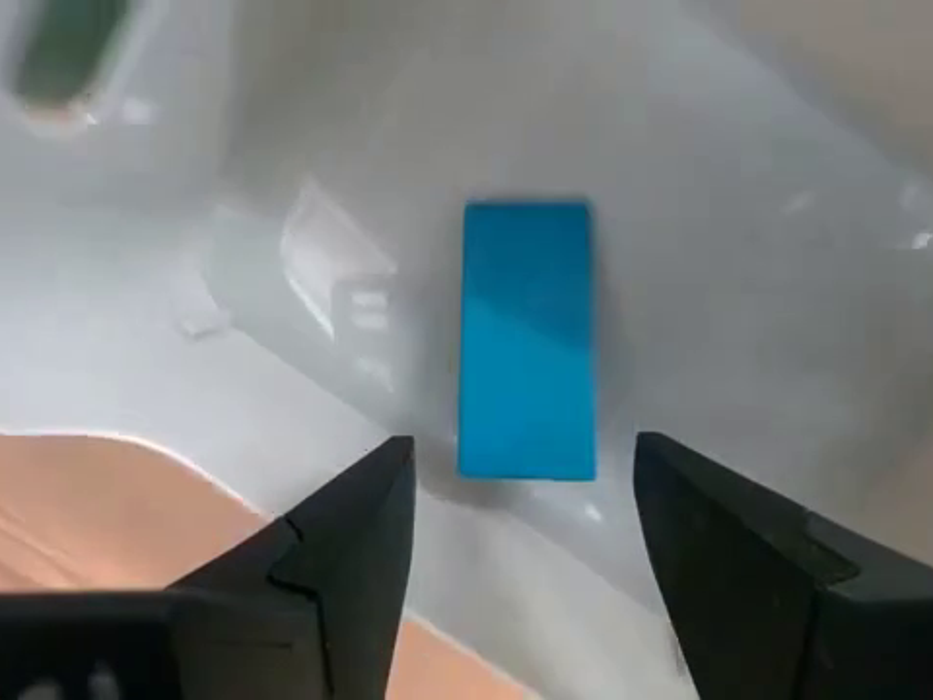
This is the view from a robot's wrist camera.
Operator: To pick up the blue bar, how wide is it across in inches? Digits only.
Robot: 1.1
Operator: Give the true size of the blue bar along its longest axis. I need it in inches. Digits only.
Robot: 2.4
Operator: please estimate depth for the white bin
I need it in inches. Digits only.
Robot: 5.7
